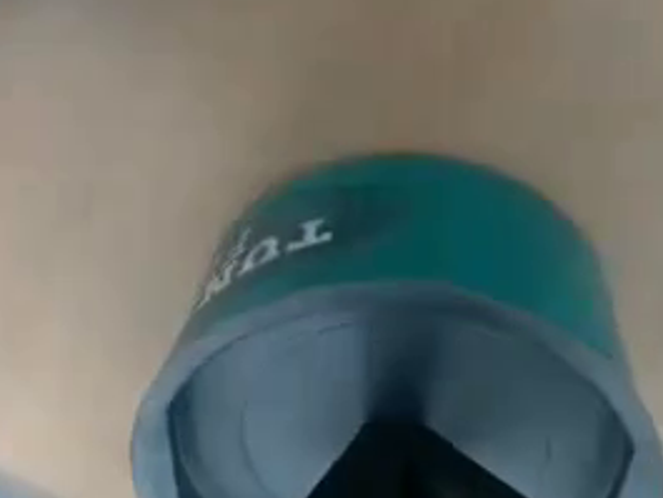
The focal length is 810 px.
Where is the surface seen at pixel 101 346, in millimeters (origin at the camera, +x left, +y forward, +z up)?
(35, 123, -15)

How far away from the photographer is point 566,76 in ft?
0.304

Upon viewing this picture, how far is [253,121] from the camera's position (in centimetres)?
10.0

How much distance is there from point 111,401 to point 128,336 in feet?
0.049

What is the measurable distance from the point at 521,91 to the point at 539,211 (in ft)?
0.051

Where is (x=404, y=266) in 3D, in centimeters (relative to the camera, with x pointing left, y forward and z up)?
(-0.8, 9.2, -0.2)

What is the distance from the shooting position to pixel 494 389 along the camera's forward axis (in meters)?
0.105

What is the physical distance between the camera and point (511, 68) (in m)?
0.093

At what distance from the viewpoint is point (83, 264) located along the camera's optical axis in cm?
11.5

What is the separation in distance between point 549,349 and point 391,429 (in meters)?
0.022

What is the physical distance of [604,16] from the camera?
0.089 m

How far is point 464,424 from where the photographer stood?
0.352 ft

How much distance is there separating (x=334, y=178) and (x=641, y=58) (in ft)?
0.125

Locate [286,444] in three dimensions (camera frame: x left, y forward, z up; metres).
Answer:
(0.006, 0.113, -0.028)

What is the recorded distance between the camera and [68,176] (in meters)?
0.107

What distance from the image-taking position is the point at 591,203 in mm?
100

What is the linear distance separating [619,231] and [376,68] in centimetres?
3.7

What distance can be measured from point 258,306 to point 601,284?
44 millimetres
